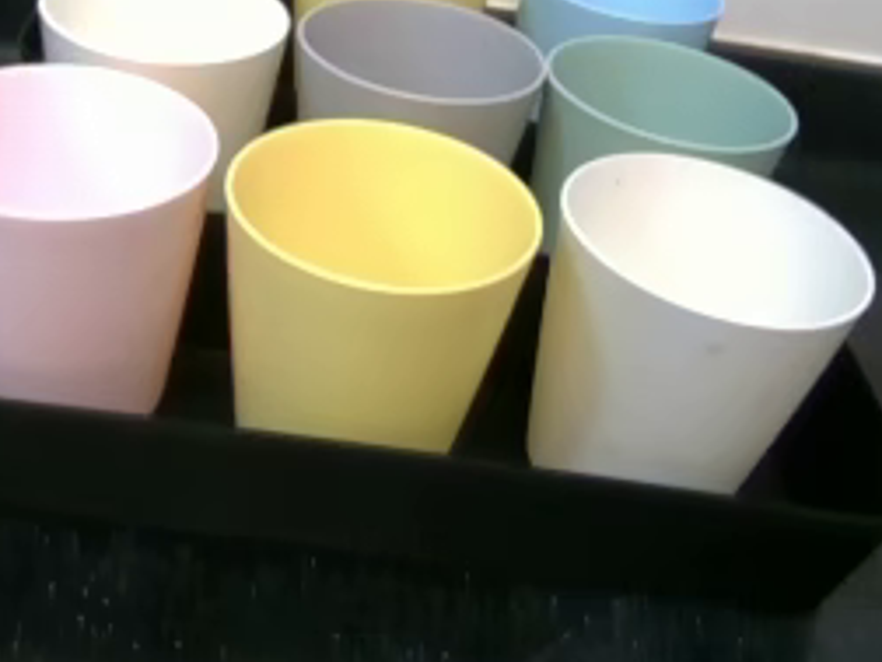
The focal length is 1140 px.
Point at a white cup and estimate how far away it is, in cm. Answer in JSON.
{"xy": [708, 274], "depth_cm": 32.3}
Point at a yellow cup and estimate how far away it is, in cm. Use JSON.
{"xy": [383, 218], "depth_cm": 32.2}
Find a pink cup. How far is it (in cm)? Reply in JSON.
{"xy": [54, 155], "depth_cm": 31.3}
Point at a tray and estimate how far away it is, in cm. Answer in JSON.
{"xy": [173, 471], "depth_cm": 27.9}
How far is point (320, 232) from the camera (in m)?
0.320
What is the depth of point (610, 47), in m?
0.398
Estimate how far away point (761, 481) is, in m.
0.341
